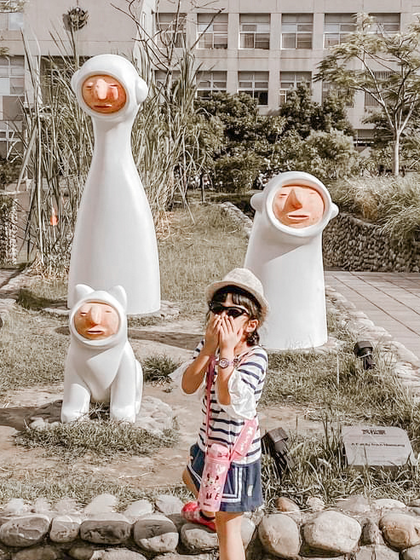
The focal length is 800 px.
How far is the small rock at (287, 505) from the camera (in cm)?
310.5
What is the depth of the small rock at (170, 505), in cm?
312.5
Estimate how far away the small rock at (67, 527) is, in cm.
289.5
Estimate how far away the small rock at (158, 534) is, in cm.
289.3
